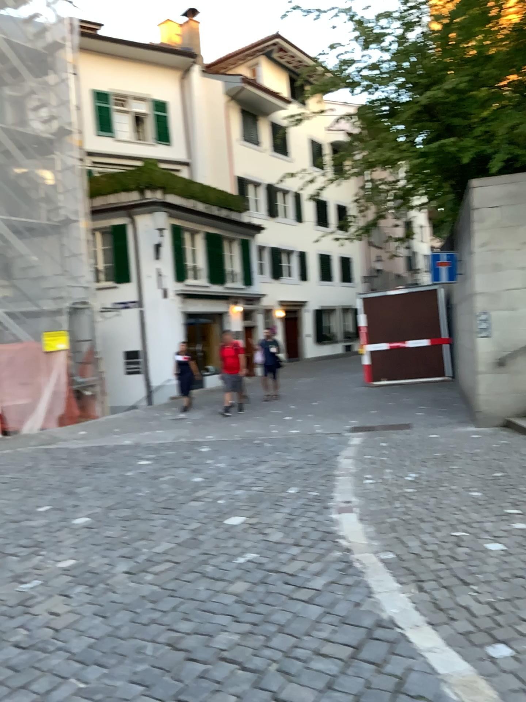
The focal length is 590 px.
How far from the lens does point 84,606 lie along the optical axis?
3.25 meters

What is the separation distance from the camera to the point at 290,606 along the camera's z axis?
3.11 metres

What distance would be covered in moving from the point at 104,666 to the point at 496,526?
2.69 meters

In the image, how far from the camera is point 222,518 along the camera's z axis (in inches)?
187

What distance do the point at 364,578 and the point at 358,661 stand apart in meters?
0.86

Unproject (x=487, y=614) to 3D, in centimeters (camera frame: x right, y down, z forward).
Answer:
(109, 131, 283)

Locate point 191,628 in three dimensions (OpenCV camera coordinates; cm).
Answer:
(-35, 142, 293)

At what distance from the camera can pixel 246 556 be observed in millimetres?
3867

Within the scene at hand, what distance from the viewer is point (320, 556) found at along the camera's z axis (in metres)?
3.80

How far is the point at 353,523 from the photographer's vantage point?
439cm

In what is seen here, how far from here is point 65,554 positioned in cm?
411

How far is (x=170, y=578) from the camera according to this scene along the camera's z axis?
3.57 m

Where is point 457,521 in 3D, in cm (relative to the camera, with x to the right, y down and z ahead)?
(140, 127, 419)

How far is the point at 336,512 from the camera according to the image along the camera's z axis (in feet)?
15.4
